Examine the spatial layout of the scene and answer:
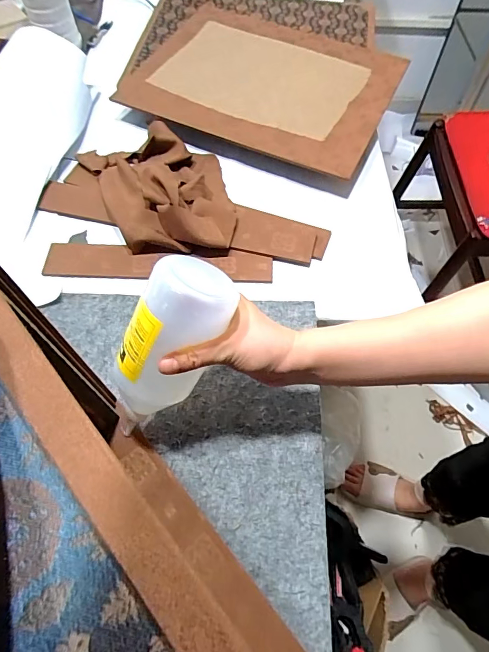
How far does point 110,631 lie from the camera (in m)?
0.08

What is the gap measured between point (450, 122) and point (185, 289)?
115.3cm

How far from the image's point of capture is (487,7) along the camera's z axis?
1.39 metres

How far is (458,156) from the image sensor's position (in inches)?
44.33

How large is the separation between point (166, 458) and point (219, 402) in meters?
0.08

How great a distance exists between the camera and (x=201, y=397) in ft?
1.52

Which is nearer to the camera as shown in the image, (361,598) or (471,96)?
(361,598)

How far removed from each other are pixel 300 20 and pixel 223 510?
0.88 m

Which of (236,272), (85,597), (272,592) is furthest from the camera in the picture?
(236,272)

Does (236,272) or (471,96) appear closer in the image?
(236,272)

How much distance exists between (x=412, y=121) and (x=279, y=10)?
3.951ft

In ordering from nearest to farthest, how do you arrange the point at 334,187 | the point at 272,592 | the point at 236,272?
the point at 272,592 → the point at 236,272 → the point at 334,187

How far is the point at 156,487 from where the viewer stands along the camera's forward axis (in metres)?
0.41

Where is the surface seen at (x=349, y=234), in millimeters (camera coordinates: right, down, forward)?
(222, -192, 860)

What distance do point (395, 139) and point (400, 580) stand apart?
1608 mm

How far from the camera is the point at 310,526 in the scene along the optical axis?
0.40 metres

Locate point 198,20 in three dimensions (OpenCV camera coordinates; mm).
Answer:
(-87, -575, 768)

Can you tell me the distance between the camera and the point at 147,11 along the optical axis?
0.86 metres

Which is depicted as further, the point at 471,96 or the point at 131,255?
the point at 471,96

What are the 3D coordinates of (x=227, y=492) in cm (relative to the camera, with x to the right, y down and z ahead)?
(-1.8, 17.1, 41.8)

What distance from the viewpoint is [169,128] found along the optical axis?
2.124ft

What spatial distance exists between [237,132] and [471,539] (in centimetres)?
111.0

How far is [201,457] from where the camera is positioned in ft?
1.43
